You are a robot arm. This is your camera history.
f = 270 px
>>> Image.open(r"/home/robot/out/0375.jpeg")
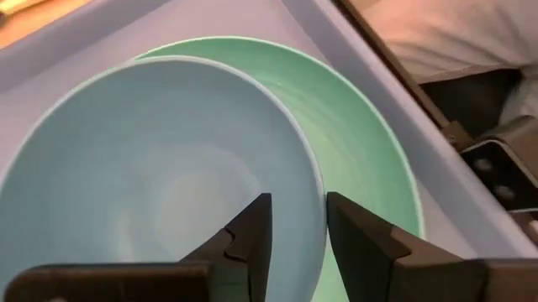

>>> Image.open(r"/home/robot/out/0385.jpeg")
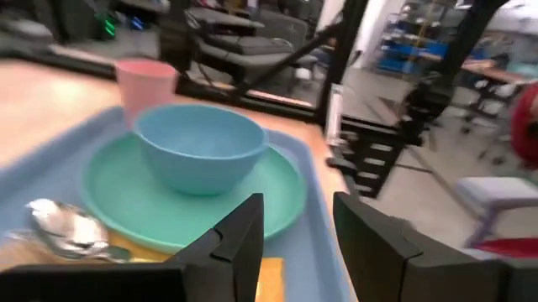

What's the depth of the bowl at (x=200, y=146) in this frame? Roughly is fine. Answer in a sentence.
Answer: The distance from the camera to the bowl at (x=200, y=146) is 375 millimetres.
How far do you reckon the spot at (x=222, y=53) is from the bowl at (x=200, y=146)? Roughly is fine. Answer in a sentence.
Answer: The direct distance between the spot at (x=222, y=53) and the bowl at (x=200, y=146) works out to 606 millimetres.
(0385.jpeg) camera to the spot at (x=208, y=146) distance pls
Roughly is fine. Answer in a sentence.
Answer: The camera depth at the spot at (x=208, y=146) is 379 millimetres.
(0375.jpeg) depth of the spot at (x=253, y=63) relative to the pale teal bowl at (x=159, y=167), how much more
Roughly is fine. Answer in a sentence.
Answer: How much farther the spot at (x=253, y=63) is than the pale teal bowl at (x=159, y=167) from the camera: 50 millimetres.
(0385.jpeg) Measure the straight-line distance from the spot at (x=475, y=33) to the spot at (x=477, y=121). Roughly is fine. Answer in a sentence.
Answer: The distance of the spot at (x=475, y=33) from the spot at (x=477, y=121) is about 4573 millimetres.
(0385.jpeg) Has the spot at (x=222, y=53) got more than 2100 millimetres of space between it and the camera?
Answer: no
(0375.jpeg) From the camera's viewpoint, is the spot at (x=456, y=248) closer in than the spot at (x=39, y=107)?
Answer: yes
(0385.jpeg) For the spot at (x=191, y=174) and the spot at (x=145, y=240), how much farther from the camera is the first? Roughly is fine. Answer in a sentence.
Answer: From the viewpoint, the spot at (x=191, y=174) is farther than the spot at (x=145, y=240) by approximately 46 millimetres.
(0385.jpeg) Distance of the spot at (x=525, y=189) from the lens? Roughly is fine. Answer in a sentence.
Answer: The picture puts the spot at (x=525, y=189) at a depth of 754 millimetres.
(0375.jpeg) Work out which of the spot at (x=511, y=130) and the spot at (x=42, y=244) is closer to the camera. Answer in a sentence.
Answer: Between the spot at (x=511, y=130) and the spot at (x=42, y=244), the lens is nearest to the spot at (x=42, y=244).
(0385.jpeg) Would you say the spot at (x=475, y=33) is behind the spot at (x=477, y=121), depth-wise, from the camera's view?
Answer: no
